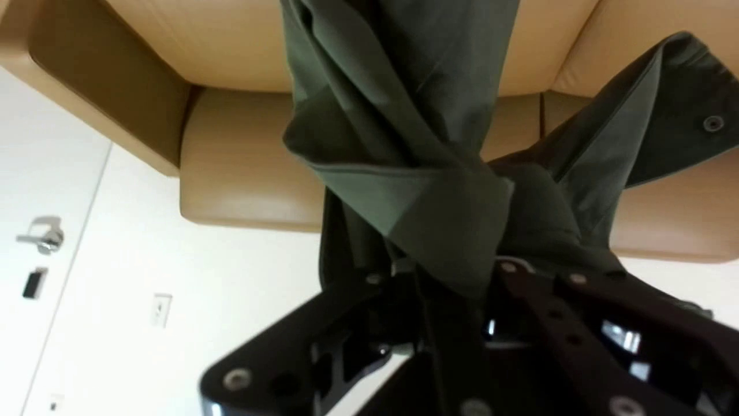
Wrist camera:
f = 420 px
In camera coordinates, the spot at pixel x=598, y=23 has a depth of 3.1 ft.
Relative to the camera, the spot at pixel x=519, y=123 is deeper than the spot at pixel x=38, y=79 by 1.1 ft.
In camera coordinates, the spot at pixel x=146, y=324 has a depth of 5.0 ft.
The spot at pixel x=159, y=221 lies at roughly 5.2 ft from the camera.
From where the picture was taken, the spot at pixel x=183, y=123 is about 4.6 ft away.
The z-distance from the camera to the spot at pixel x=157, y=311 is 5.0 ft.
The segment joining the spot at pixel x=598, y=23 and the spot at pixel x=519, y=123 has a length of 1.1 ft.
